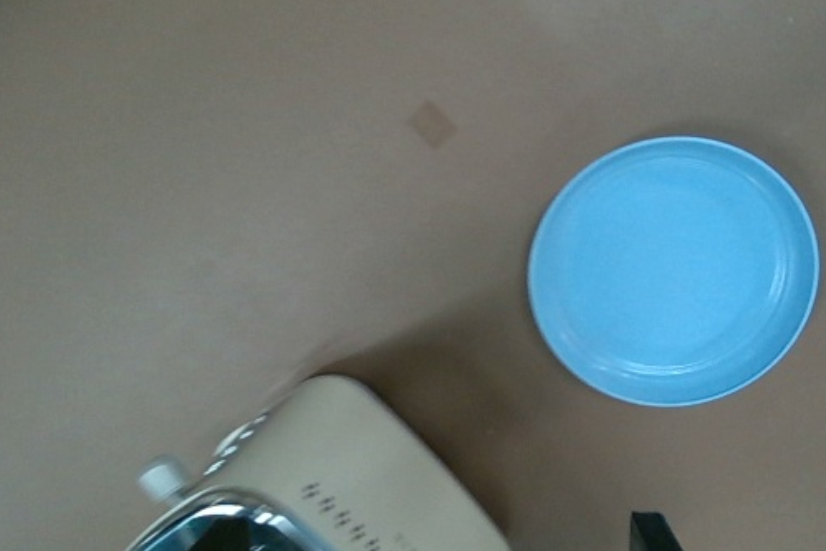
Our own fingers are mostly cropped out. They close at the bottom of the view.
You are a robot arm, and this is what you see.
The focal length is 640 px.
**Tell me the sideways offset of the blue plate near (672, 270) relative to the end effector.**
Right by 146 mm.

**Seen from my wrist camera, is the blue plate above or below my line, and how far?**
Up by 47 mm.

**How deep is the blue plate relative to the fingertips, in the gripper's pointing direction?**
307 mm.

